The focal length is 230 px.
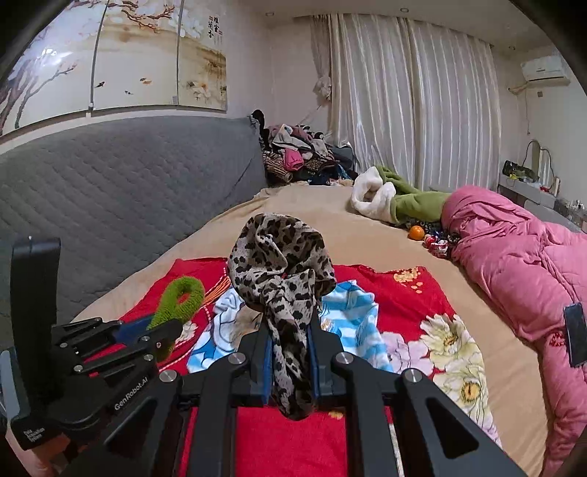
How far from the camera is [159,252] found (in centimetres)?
81.3

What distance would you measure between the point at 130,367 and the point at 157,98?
54.04 inches

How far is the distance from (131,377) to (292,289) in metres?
0.109

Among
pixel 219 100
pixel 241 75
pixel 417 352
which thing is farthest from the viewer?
pixel 241 75

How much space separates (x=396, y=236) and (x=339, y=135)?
1.926 metres

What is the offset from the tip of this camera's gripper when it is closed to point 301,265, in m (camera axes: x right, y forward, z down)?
(0.004, -0.008, -0.032)

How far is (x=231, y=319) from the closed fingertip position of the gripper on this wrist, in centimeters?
33.5

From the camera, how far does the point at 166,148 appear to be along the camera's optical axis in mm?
829

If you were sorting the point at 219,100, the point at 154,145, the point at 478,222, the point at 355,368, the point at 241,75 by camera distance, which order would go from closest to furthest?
the point at 355,368, the point at 478,222, the point at 154,145, the point at 219,100, the point at 241,75

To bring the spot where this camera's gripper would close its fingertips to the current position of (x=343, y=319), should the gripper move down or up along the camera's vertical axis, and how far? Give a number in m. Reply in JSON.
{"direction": "down", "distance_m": 0.095}

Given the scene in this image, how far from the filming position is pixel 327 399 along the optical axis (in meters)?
0.061

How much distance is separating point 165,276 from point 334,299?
0.498 meters

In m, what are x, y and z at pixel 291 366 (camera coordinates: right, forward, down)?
(0.000, 0.090, 0.048)

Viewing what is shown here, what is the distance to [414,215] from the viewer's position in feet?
2.704

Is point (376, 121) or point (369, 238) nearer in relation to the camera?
point (369, 238)

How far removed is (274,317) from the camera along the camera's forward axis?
0.100 m

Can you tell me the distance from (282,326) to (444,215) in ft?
2.842

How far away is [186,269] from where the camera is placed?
0.648 metres

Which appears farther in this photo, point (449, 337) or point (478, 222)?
point (478, 222)

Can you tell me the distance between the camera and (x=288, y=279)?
11.5 centimetres

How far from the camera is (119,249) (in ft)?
2.076

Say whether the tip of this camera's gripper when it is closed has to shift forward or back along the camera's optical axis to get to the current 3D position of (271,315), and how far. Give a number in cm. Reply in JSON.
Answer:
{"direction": "back", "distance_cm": 2.7}

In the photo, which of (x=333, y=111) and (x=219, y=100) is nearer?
(x=219, y=100)

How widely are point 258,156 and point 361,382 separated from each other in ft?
5.984

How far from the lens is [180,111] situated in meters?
1.065

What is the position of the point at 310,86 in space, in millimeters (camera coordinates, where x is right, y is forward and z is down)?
(223, 2102, -2009)

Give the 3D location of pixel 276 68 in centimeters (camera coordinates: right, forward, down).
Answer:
(-18.8, 205.1, -232.0)
